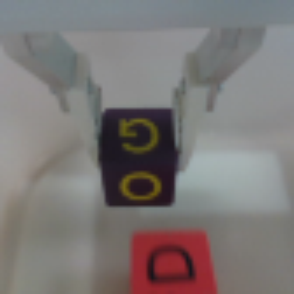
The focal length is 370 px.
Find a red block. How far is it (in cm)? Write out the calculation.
Position in the image: (162, 264)
Endpoints: (134, 262), (208, 262)
Apparent size = 208 − 134 = 74 px
True size ≈ 3.1 cm
Depth = focal length × true size / apparent size = 370 × 3.1 / 74 = 15.5 cm
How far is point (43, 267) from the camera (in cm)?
19.4
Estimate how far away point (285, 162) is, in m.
0.251
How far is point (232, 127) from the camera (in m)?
0.264
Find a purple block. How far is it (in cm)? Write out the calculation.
Position in the image: (138, 155)
Endpoints: (103, 157), (176, 157)
Apparent size = 176 − 103 = 73 px
True size ≈ 3.5 cm
Depth = focal length × true size / apparent size = 370 × 3.5 / 73 = 17.7 cm
